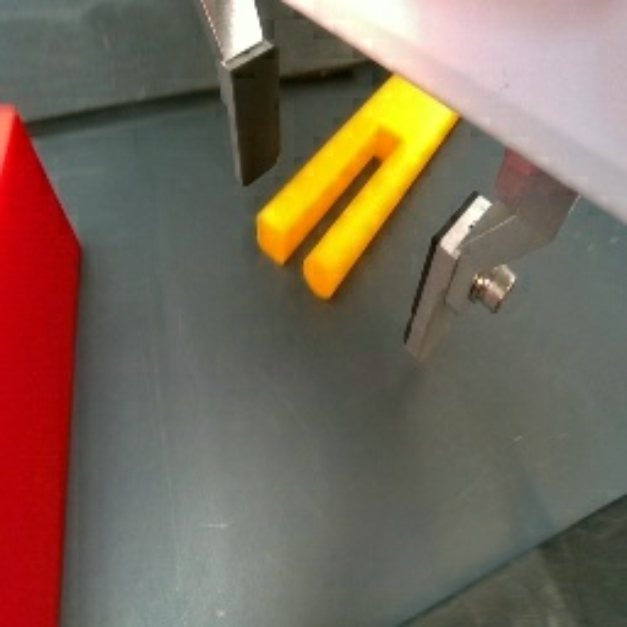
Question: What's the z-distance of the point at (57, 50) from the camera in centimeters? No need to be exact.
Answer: 19

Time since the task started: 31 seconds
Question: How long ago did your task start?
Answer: 31 seconds

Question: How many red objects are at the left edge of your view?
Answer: One

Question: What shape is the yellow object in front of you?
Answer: It is shaped like a fork, with two straight parallel arms and a slot between them.

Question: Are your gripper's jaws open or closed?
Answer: They are open, with a gap between them.

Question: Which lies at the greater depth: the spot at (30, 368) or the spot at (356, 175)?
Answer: spot at (356, 175)

